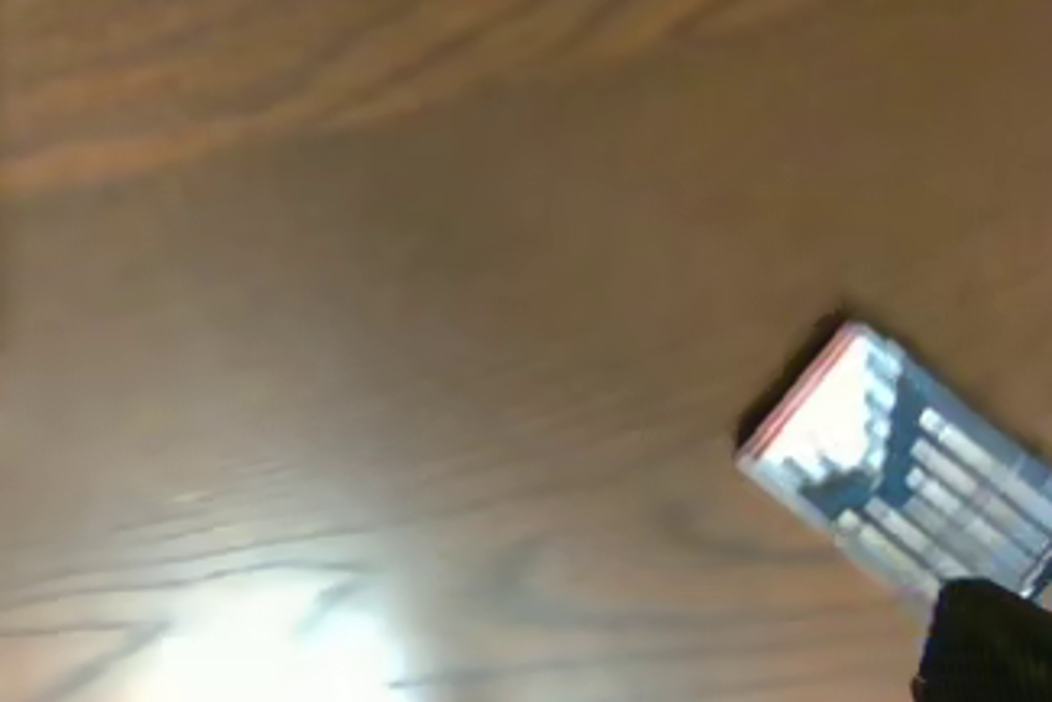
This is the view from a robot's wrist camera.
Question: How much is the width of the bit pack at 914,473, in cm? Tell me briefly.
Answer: Approximately 7.6 cm.

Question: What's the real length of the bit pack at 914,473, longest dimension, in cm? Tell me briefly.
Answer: Roughly 13.7 cm at its longest.

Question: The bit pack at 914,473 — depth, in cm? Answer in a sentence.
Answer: It's roughly 41.7 cm from the lens.

